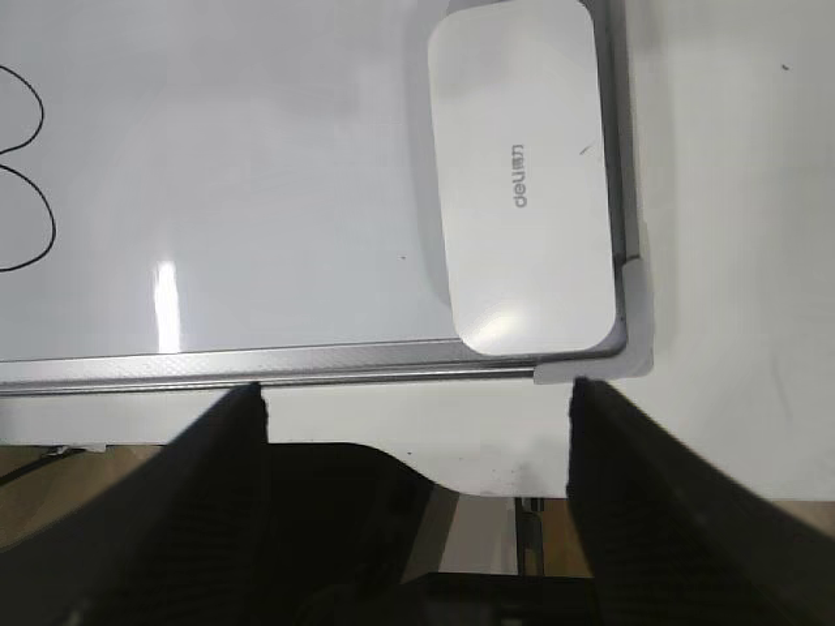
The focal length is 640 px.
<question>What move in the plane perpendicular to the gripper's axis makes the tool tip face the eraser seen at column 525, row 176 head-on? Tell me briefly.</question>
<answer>Roughly 4.5 cm right and 1.2 cm up.</answer>
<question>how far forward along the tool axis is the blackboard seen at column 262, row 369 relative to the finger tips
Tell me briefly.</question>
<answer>Estimated 16.3 cm.</answer>
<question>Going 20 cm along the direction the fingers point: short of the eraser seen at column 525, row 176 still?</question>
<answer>no</answer>
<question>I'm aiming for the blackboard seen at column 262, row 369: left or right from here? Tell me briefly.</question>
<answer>left</answer>
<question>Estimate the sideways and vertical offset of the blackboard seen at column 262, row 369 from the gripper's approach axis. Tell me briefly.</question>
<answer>Go 6.9 cm left and 8.7 cm down.</answer>
